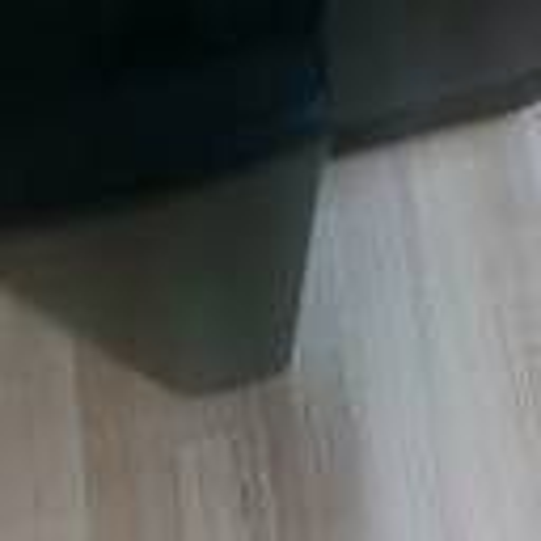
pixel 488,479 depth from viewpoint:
182 mm
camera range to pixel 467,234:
196 mm
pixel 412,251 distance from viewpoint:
195 mm
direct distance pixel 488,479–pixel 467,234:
66 mm
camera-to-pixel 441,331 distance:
191 mm
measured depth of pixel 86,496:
184 mm
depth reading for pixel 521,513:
180 mm
